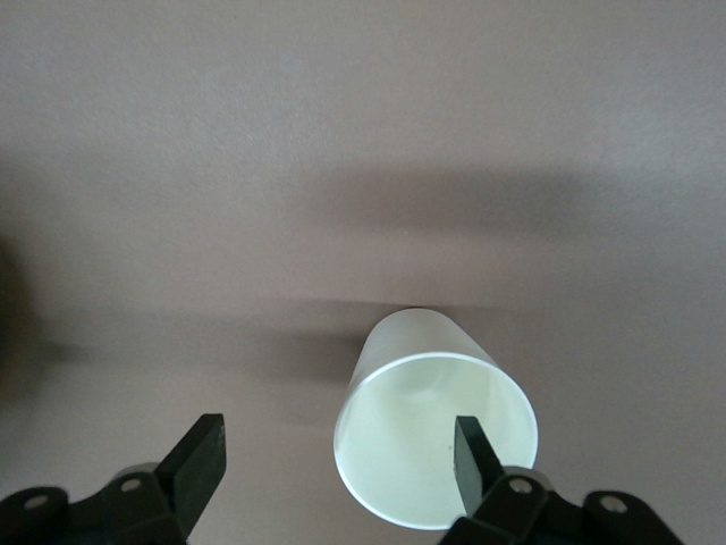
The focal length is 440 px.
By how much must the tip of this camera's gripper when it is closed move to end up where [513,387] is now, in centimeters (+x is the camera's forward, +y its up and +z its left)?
(-0.1, 2.1, -6.5)

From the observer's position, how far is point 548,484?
121 millimetres

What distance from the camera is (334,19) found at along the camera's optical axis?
0.666 feet

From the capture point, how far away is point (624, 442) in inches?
10.17

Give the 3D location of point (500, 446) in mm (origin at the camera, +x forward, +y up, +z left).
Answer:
(183, -71, -56)

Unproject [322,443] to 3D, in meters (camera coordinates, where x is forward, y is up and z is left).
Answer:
(0.260, -0.098, 0.026)

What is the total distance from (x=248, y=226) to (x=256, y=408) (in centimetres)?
10.6

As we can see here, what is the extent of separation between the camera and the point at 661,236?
0.23 meters

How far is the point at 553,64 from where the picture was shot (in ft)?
0.68

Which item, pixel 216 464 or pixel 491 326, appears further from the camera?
pixel 491 326

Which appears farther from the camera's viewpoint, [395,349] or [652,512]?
[395,349]

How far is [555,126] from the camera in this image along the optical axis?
0.21m

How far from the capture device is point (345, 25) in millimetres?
204

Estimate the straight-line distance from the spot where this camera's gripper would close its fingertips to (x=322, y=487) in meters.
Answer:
0.12

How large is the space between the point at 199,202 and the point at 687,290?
26.3 centimetres

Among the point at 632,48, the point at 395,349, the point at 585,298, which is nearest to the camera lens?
the point at 395,349

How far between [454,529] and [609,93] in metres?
0.21

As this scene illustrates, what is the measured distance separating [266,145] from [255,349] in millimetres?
109

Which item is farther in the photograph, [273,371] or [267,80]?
[273,371]

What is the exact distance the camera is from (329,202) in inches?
8.83

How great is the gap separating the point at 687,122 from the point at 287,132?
7.72 inches

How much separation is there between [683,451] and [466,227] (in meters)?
0.19

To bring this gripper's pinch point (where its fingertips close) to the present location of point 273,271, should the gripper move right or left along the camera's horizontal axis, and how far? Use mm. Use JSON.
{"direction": "left", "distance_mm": 39}

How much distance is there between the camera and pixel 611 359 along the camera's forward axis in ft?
0.80

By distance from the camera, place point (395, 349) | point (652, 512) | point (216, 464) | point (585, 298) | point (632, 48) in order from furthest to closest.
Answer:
point (585, 298) → point (632, 48) → point (395, 349) → point (216, 464) → point (652, 512)

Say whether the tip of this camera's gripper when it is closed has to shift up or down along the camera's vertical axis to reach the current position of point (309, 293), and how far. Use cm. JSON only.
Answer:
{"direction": "up", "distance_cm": 5.4}

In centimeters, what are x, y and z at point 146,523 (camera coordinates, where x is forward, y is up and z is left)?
(9.0, -5.1, 4.5)
